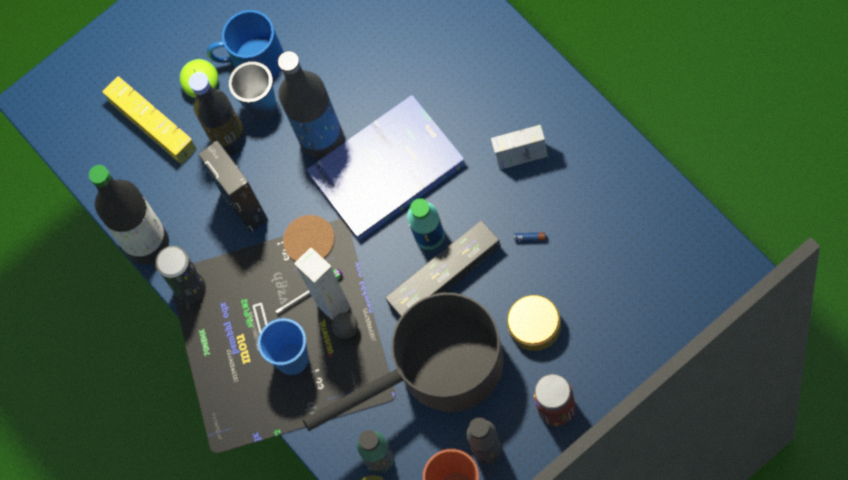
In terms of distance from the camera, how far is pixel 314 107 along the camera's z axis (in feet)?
10.967

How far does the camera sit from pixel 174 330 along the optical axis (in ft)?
14.323

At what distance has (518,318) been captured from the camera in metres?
3.336

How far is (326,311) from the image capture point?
3.383 metres

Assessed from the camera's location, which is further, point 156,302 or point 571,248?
point 156,302

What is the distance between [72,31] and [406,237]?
148.9cm

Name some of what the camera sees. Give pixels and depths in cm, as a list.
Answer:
- box [150, 120]: 353.5 cm
- cup [284, 346]: 339.9 cm

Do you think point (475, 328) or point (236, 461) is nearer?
point (475, 328)

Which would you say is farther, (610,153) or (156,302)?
(156,302)

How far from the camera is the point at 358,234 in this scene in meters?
3.435

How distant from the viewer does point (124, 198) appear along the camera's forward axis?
3.292 metres

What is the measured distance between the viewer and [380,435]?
3.243m

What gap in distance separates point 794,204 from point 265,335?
1410 mm

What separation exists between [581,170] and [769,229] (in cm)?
94.5

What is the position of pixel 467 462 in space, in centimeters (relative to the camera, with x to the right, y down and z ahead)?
(6.7, 34.3, 323.5)

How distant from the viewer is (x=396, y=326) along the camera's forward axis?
10.804 feet

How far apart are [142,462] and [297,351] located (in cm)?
99.0

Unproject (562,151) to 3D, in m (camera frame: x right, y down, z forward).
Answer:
(0.229, -0.146, 3.466)
